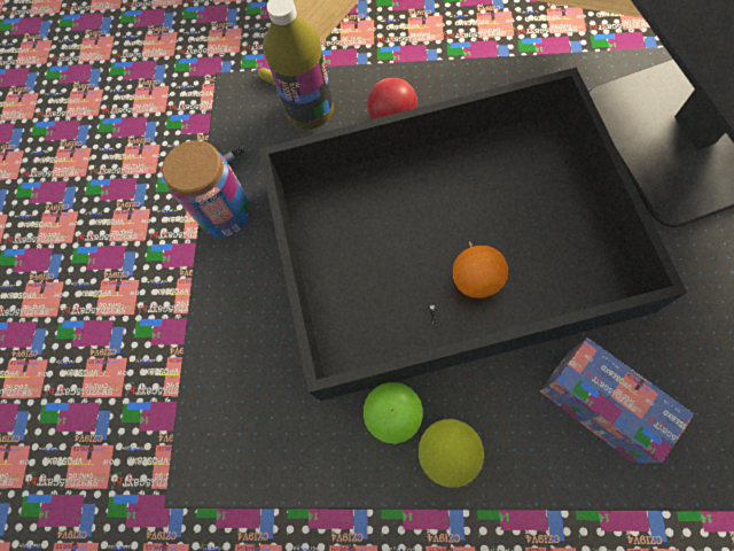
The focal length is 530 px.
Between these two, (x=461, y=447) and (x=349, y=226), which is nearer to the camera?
(x=461, y=447)

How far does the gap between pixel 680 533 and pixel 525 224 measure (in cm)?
101.3

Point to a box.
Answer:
[617, 403]

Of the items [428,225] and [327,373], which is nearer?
[327,373]

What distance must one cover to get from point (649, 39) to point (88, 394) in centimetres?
199.0

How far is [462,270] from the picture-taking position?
59.5 cm

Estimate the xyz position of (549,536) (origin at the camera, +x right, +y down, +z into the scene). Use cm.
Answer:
(42.7, 61.0, 124.8)

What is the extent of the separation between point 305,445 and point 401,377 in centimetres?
13.2

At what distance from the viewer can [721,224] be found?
0.647 meters

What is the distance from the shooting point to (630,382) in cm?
52.4

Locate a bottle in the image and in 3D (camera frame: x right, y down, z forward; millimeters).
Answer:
[297,67], at (-82, -245, 628)

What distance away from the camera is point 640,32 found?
5.624 ft

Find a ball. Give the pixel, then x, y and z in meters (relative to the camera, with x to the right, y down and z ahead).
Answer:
[390,98], at (0.030, -0.222, 0.670)

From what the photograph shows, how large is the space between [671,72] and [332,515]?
1.147m

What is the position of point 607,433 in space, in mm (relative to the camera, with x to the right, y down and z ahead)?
(245, 161, 546)

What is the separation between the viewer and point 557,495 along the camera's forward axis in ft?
1.837

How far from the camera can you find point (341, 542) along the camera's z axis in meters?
1.278

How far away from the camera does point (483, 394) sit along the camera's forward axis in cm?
60.1

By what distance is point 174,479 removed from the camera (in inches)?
23.45

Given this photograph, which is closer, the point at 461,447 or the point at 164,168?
the point at 461,447
